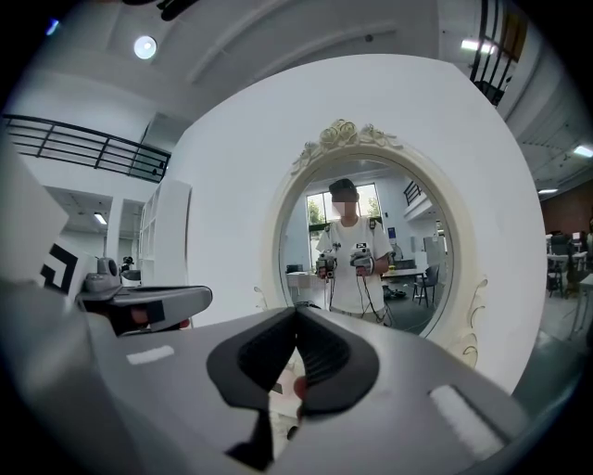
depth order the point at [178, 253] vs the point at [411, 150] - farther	The point at [178, 253].
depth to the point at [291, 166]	39 cm.
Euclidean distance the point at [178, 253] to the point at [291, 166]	112 cm.
